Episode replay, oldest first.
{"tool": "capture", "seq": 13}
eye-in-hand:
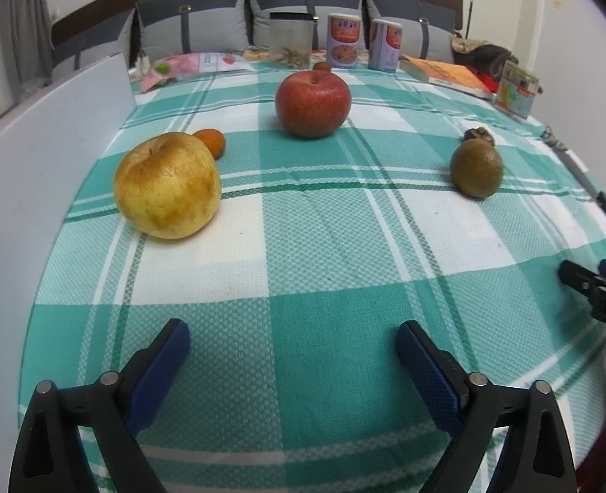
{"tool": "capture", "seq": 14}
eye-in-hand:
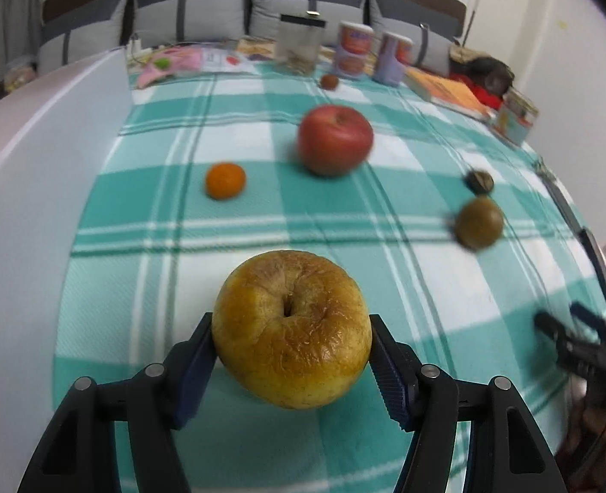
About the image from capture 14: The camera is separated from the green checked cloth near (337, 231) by 19.7 cm.
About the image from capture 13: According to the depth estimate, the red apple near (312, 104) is 19.3 cm from the camera.
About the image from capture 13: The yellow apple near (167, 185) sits 11.4 cm from the camera.
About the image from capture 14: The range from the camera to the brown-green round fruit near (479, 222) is 19.1 cm.
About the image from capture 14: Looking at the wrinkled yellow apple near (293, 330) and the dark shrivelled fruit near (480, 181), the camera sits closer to the wrinkled yellow apple.
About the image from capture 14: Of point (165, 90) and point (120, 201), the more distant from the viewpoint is point (165, 90).
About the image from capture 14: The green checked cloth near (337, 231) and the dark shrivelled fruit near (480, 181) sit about 20.8 cm from each other.
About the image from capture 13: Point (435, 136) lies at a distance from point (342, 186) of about 16.6 cm.
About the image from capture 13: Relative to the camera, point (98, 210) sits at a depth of 16.3 cm.
